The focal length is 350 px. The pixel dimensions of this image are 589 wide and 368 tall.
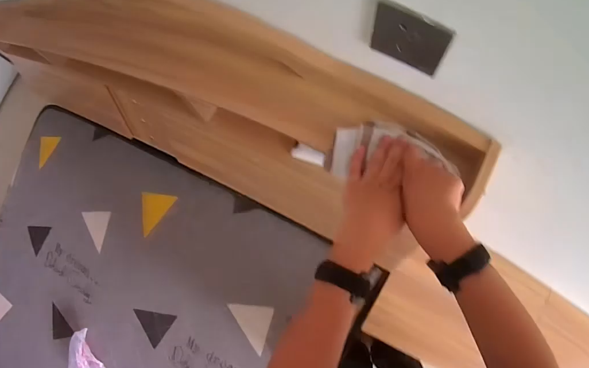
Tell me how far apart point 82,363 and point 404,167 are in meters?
1.06

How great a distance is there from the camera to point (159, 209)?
1.01 meters

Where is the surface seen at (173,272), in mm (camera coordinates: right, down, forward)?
(-357, 244, 970)

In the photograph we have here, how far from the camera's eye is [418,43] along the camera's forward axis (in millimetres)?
354

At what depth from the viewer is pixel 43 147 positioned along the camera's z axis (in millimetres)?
1122

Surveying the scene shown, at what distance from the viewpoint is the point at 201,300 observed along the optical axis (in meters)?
0.94

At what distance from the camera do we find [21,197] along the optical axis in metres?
1.10

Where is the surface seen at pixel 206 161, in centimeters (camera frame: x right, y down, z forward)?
(-22.0, -6.2, 87.4)

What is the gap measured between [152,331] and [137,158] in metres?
0.54

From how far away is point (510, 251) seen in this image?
76.9 centimetres

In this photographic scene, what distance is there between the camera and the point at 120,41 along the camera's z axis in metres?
0.62

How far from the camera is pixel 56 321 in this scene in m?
0.97

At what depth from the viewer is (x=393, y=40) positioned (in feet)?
1.22

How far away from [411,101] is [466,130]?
8.2 centimetres

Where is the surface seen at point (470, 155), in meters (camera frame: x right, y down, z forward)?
(0.233, -0.048, 0.436)
